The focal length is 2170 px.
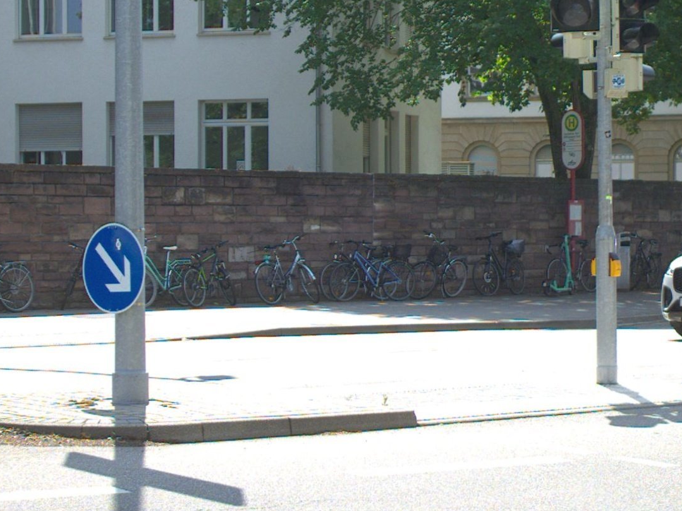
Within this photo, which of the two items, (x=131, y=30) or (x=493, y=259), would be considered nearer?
(x=493, y=259)

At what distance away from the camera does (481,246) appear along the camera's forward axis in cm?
4060

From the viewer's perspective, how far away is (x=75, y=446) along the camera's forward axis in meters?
13.1

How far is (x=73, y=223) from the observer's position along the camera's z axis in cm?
3376

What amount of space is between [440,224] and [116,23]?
14083 millimetres

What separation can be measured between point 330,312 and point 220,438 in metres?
21.2

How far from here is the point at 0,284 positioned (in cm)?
3269

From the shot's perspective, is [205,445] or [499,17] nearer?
[205,445]

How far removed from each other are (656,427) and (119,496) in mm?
4988

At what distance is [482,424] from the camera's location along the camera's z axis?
14.7m

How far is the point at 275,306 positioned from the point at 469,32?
694 centimetres

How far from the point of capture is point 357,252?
38.2 m

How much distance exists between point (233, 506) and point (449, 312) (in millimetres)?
24743

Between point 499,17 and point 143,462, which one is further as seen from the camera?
point 499,17

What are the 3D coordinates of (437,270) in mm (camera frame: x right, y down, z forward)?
(1748, 277, 39076)

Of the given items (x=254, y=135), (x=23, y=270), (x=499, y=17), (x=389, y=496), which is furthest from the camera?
(x=254, y=135)

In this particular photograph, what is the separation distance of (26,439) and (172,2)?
3813cm

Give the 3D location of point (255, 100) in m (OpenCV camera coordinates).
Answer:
(-1.97, -3.55, 49.96)

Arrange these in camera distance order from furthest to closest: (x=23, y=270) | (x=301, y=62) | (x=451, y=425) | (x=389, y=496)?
(x=301, y=62), (x=23, y=270), (x=451, y=425), (x=389, y=496)

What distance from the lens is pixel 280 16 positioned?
142 feet

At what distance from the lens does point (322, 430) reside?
45.5 ft

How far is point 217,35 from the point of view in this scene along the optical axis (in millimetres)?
50301

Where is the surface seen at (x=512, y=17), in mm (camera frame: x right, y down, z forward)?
(3126, -4308, 39373)
